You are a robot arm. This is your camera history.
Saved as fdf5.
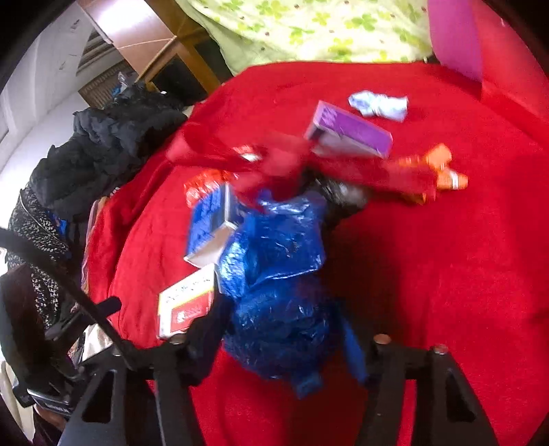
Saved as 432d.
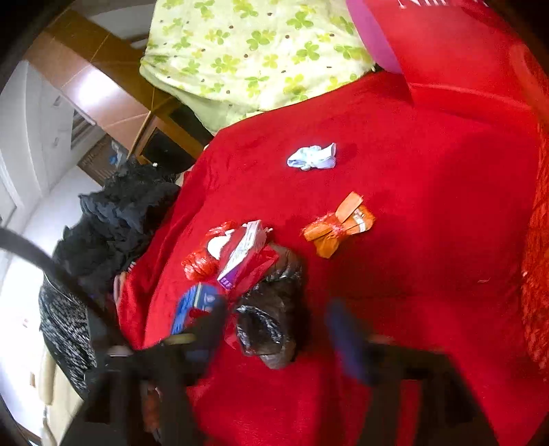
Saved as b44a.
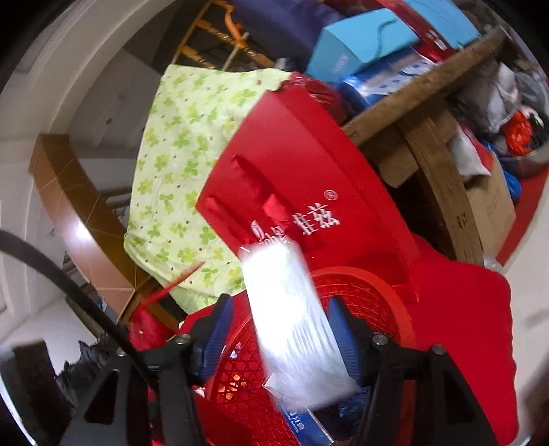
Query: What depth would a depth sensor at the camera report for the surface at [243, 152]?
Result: 0.256 m
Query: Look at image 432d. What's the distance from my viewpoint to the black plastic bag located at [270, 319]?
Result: 0.142 m
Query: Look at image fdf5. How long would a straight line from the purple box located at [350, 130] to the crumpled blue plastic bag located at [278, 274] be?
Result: 0.083 m
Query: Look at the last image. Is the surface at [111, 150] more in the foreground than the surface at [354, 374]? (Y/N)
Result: N
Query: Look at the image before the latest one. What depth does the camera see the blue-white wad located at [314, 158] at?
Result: 0.280 m
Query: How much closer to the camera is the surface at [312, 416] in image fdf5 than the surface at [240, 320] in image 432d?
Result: 0.045 m
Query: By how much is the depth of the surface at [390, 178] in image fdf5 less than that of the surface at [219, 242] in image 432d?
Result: 0.187 m
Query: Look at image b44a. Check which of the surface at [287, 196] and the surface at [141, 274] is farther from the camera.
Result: the surface at [141, 274]
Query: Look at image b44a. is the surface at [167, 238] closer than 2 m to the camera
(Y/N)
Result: Y
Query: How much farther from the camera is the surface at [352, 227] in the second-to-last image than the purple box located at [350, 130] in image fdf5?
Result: 0.092 m
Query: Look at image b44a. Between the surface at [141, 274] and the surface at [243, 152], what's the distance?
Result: 1.382 m
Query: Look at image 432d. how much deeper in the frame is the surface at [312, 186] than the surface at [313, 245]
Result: 0.062 m
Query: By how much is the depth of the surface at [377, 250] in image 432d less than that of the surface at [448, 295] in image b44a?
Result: 0.039 m
